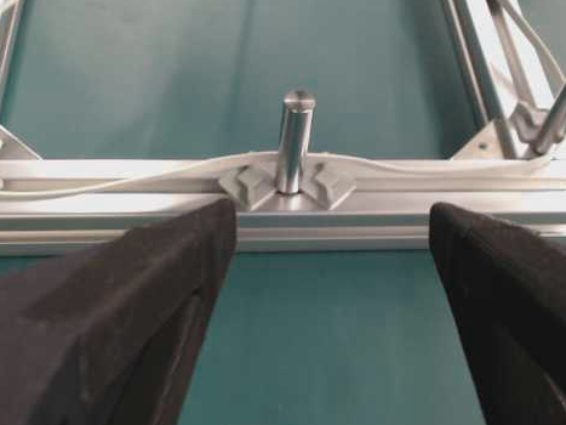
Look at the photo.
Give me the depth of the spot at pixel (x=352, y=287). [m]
That's 0.342 m.

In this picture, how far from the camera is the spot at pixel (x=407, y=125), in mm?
It's about 404 mm away.

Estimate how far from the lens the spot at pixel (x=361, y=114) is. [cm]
40.5 cm or so.

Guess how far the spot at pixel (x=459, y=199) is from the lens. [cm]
Somewhere near 34.1 cm.

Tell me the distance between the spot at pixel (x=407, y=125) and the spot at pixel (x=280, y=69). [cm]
Estimated: 7.6 cm.

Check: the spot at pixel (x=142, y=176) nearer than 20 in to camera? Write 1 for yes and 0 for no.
1

